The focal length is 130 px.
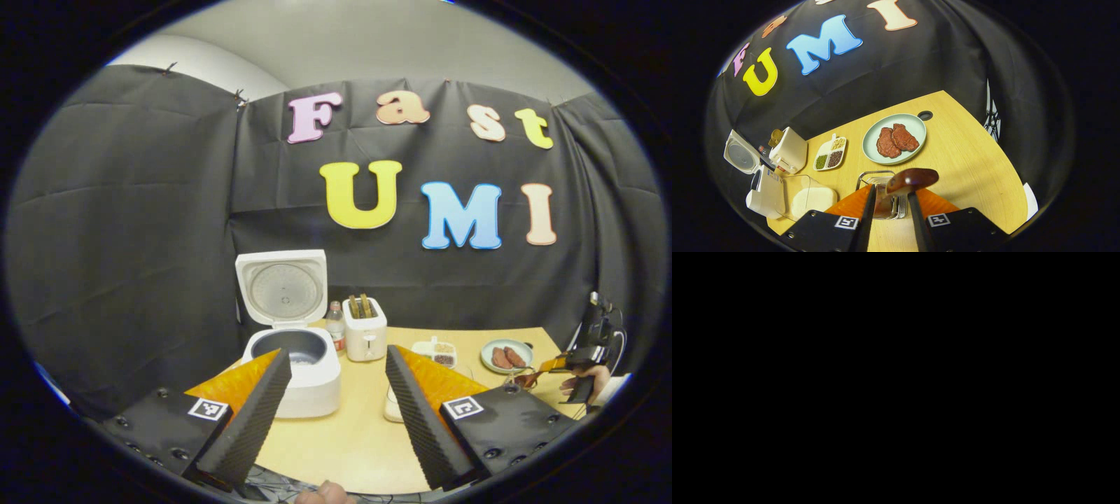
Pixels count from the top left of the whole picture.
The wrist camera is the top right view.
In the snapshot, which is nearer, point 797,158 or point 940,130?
point 940,130

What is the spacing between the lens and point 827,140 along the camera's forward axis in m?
0.512

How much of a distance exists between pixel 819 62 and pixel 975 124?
70.3cm

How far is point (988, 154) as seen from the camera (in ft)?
0.747

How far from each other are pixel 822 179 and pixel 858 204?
0.362 m

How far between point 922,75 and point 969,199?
57.2cm

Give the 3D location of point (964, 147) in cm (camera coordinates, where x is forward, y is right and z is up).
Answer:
(27.1, 17.0, -5.8)

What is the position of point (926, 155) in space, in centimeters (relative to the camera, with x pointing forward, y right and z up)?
(29.5, 7.8, -8.3)

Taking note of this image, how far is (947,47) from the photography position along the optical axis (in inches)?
17.05

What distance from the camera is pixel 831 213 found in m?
0.065

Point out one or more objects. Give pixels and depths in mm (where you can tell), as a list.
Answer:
- dark wooden spoon (913, 177): 74 mm
- wire chopstick holder (877, 181)
- white toaster (789, 150): 367 mm

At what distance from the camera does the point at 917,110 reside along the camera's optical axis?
0.453 metres

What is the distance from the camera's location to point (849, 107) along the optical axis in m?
0.616

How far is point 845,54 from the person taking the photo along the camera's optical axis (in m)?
0.452

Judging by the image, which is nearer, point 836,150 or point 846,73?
point 836,150

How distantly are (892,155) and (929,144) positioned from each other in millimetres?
104

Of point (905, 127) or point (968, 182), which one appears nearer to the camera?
point (968, 182)

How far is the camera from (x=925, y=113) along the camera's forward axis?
1.388ft
